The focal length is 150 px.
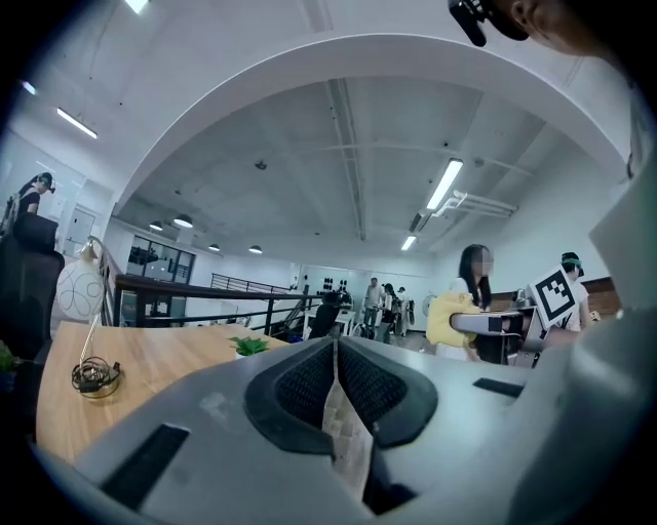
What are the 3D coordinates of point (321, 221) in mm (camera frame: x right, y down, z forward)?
(-295, -1326, 5068)

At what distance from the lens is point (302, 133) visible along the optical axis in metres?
2.102

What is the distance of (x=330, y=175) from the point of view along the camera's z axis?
3.058 m

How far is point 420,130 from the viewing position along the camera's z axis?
5.350 feet

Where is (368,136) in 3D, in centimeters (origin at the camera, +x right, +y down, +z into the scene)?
(55.3, -185.8, 190.7)

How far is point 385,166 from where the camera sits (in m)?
2.494

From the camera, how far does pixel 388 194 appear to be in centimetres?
322.7

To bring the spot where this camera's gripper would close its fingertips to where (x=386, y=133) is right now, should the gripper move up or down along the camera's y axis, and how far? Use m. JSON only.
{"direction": "up", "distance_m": 1.938}

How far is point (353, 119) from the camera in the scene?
5.440 ft

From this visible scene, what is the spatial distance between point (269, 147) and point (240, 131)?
0.585m

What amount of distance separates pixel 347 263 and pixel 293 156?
12.994 ft

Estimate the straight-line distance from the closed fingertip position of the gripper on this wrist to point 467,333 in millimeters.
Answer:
204

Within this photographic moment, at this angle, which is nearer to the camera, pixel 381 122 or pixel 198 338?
pixel 198 338

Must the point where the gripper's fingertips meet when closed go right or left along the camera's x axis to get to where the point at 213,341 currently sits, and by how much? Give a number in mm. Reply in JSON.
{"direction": "left", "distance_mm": 667}

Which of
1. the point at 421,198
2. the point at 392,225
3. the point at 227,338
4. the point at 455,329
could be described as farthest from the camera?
the point at 392,225

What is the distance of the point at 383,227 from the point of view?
187.21 inches

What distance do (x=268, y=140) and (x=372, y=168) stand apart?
6.332ft

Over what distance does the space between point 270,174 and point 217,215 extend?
3327mm

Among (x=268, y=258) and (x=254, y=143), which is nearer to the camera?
(x=254, y=143)

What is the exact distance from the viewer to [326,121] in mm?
1858

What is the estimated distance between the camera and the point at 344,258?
574.1 cm

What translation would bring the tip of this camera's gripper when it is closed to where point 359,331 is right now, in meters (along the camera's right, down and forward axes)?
(0.725, 1.718, 3.576)

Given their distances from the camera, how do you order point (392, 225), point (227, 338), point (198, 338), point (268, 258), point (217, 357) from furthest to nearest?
1. point (268, 258)
2. point (392, 225)
3. point (227, 338)
4. point (198, 338)
5. point (217, 357)

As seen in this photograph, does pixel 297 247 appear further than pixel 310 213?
Yes

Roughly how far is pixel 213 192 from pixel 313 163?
3171 mm

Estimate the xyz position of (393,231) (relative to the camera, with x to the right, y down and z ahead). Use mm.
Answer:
(2075, -1008, 4866)

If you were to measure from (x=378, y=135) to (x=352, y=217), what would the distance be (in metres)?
2.781
